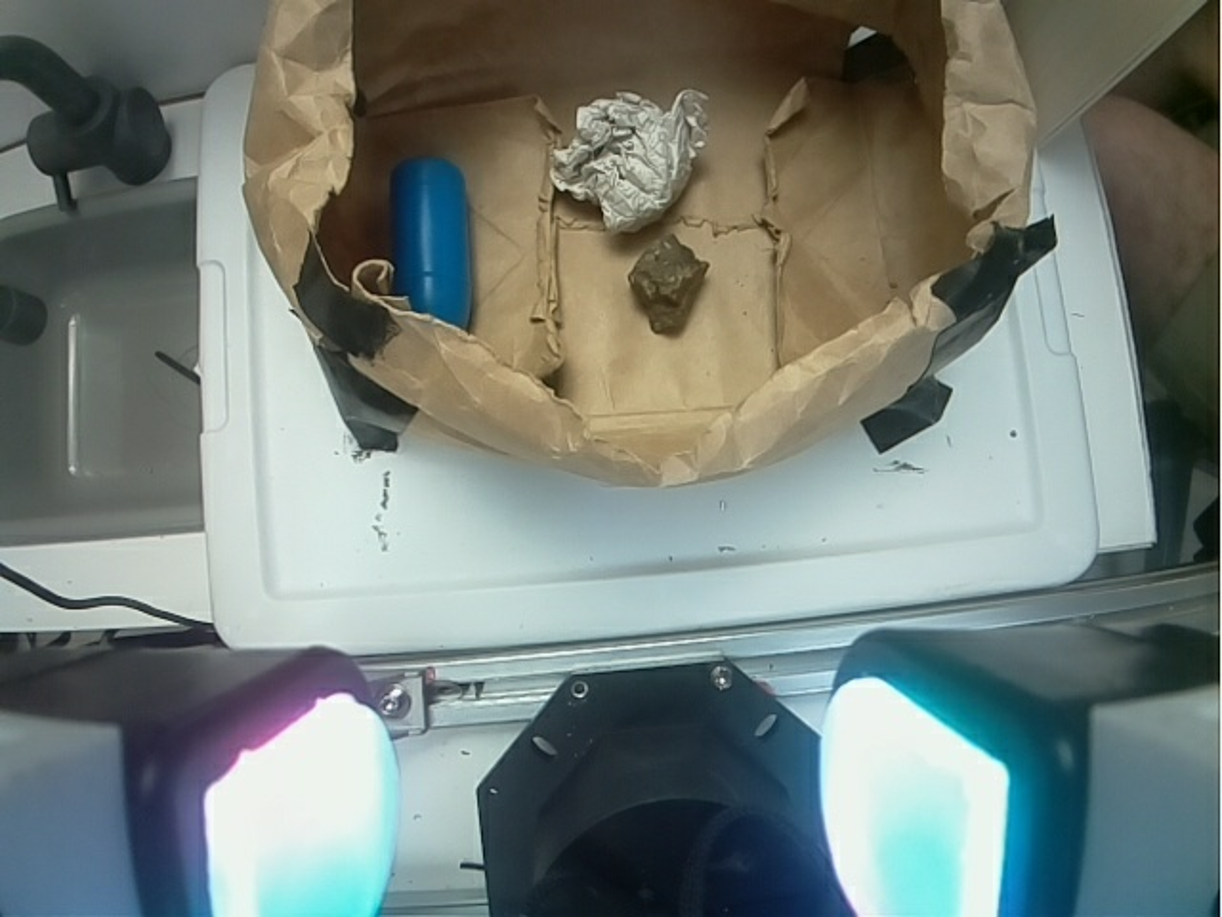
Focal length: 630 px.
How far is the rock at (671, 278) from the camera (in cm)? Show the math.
Actual span: about 3.2 cm
Opposite edges: (646, 310), (693, 252)
Span in the image = sqrt((693 - 646)^2 + (310 - 252)^2) = 75 px
Depth = focal length * actual span / span in the image = 630 * 3.2 / 75 = 26.9 cm
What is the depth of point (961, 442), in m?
0.285
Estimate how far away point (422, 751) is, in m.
0.283
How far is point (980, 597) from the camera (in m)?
0.282
